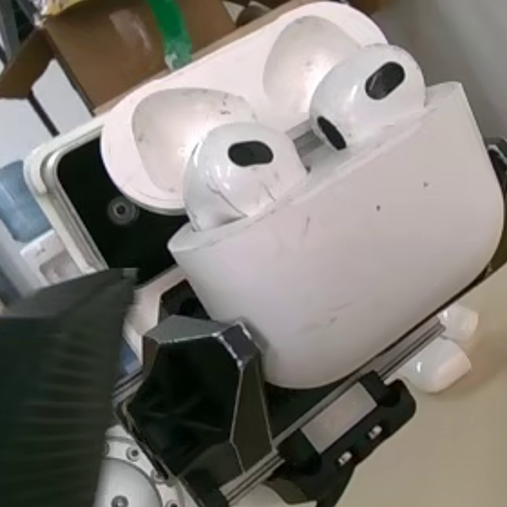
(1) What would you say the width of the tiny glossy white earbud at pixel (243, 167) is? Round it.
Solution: ~2cm
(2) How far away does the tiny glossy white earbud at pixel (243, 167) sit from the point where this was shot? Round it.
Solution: ~11cm
